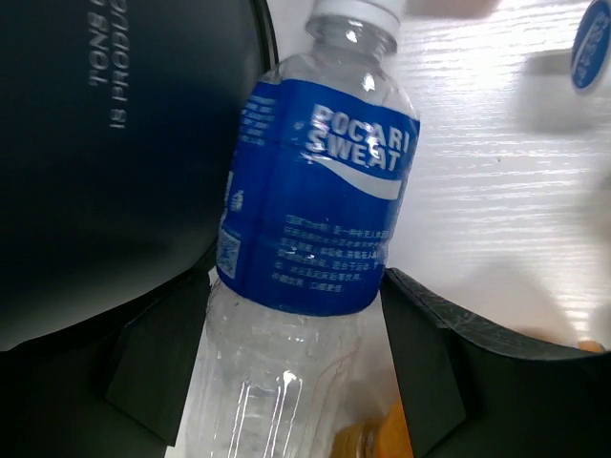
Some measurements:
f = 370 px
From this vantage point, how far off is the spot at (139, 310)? 3.9 inches from the camera.
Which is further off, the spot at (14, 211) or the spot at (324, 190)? The spot at (324, 190).
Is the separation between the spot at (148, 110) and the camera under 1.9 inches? No
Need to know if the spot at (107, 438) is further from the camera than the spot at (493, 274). No
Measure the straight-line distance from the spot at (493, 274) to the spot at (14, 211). Best guess: 6.4 inches.
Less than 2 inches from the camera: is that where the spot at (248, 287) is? No
